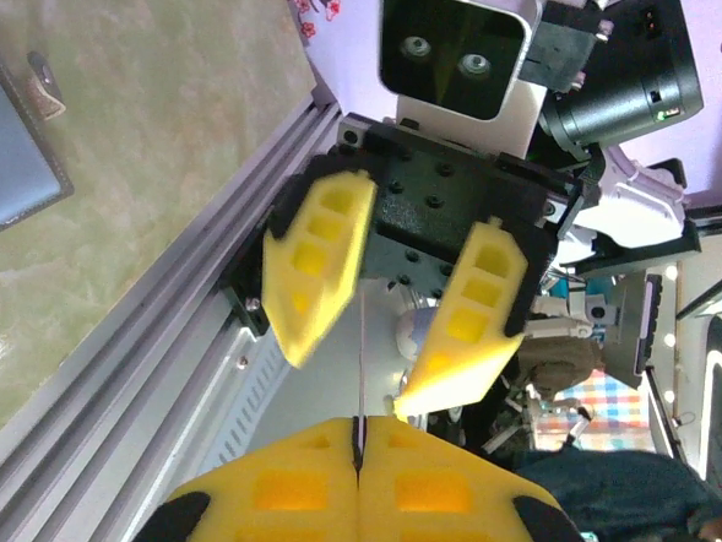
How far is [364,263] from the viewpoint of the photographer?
0.212 meters

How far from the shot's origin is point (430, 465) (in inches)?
2.79

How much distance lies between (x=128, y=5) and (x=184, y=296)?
213 mm

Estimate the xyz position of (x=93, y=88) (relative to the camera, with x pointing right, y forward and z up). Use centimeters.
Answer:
(-17.0, 29.8, 11.6)

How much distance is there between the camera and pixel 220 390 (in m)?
0.379

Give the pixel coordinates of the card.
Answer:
(362,361)

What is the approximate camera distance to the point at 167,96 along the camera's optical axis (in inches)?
14.27

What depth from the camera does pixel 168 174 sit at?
0.354m

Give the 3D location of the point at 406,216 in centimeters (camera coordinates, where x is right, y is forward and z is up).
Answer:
(1.8, 19.3, 2.2)

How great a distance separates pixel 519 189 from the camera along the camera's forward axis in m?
0.169

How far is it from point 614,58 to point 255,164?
0.364 metres

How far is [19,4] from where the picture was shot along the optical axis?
0.848ft

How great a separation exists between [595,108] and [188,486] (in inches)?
8.32

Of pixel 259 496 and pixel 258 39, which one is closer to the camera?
pixel 259 496

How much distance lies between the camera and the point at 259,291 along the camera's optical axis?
1.407 feet

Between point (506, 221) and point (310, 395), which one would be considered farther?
point (310, 395)

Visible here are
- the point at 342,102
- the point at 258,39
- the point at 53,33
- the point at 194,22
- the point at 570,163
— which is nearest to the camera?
the point at 570,163

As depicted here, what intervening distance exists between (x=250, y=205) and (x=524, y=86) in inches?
13.09
